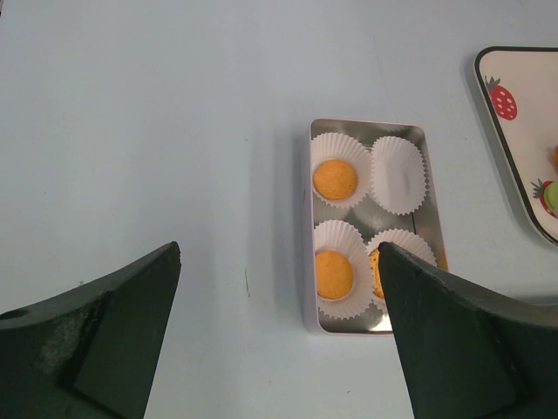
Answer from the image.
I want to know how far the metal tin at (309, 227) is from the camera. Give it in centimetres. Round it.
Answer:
approx. 29 cm
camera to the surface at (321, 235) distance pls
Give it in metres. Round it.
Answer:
approx. 0.31 m
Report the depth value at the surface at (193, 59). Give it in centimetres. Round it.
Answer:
approx. 38 cm
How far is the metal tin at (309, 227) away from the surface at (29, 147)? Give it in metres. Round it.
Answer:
approx. 0.28 m
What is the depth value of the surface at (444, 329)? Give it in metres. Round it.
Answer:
approx. 0.09 m
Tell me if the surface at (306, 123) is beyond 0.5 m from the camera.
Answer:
no
